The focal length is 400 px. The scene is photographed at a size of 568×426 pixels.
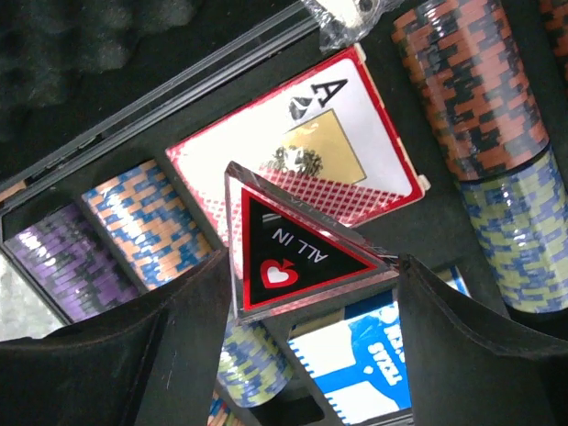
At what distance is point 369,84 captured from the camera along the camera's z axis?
0.147m

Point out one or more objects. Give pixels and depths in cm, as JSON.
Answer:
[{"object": "chip rows", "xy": [475, 84], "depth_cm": 13.1}, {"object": "red ace deck", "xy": [318, 150], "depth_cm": 16.0}, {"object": "blue deck", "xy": [365, 359], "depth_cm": 19.5}]

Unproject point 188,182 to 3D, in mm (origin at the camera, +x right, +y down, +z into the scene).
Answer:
(-41, -13, 178)

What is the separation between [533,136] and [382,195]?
60 millimetres

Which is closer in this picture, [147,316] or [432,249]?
[147,316]

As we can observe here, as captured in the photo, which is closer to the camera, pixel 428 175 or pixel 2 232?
pixel 428 175

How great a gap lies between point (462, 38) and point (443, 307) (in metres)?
0.092

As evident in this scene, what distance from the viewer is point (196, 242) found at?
0.634 feet

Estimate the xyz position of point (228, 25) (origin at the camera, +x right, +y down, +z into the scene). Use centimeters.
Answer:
(-2.1, -7.2, 15.5)

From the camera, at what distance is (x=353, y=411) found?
0.693ft

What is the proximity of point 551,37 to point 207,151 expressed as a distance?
139 millimetres

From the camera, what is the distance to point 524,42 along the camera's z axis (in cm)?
13.7

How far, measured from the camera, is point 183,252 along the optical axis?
0.622ft

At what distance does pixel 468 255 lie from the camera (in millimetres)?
172

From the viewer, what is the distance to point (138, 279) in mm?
213

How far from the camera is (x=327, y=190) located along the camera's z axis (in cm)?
16.5

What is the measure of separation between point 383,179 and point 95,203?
0.125m

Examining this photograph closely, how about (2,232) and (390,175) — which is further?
(2,232)
